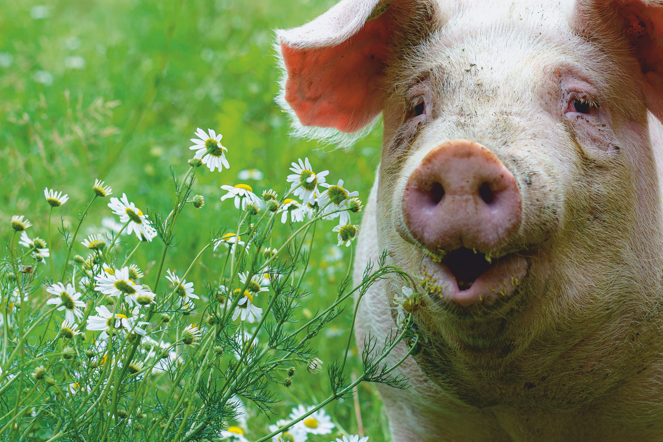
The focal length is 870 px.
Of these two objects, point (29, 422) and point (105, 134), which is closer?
point (29, 422)

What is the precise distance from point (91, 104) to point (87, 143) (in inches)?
17.4

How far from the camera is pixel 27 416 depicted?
228cm

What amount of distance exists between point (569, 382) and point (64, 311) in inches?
56.7

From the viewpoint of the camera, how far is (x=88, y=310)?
209cm

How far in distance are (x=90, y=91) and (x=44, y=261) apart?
10.6 ft

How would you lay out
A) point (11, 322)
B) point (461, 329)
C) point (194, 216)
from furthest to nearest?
point (194, 216)
point (11, 322)
point (461, 329)

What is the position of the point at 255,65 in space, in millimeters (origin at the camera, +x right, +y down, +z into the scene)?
(-488, -1002, 5591)

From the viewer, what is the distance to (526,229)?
1.84m

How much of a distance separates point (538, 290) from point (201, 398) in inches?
32.0

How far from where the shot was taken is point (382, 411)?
337 centimetres

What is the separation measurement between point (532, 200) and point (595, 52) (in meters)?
0.66

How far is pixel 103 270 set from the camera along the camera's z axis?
213cm

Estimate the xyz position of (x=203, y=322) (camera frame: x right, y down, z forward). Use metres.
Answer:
(-0.34, 0.27, 2.30)

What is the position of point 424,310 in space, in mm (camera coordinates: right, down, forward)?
(230, 221, 2153)

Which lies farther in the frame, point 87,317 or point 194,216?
point 194,216

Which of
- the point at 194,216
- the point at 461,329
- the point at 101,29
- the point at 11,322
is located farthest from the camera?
the point at 101,29

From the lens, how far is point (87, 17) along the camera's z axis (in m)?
10.8

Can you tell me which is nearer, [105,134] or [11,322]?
[11,322]

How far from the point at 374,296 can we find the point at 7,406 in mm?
1127

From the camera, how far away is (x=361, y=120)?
2736mm

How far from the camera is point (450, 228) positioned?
1791 mm

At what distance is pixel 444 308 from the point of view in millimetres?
1937
